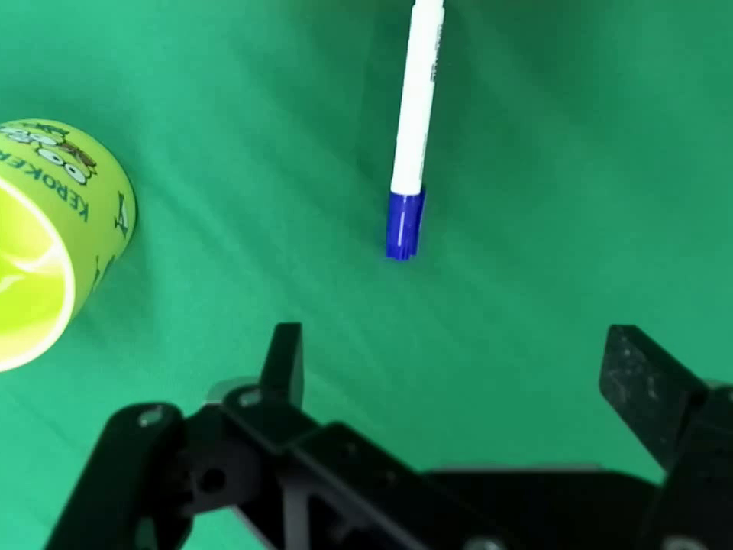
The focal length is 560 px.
Estimate how far from the lens point (x=433, y=85) is.

27.6 cm

Which is closer to the camera if you compare point (x=212, y=95) and point (x=433, y=273)?

point (x=212, y=95)

Please report the distance between the lens and point (x=343, y=233).

31.1 cm

Find the real distance, not the image one, between point (x=548, y=119) and point (x=343, y=233).

12.5 cm

Is it the case that point (x=523, y=354) lies farther from the camera than point (x=548, y=119)?

yes

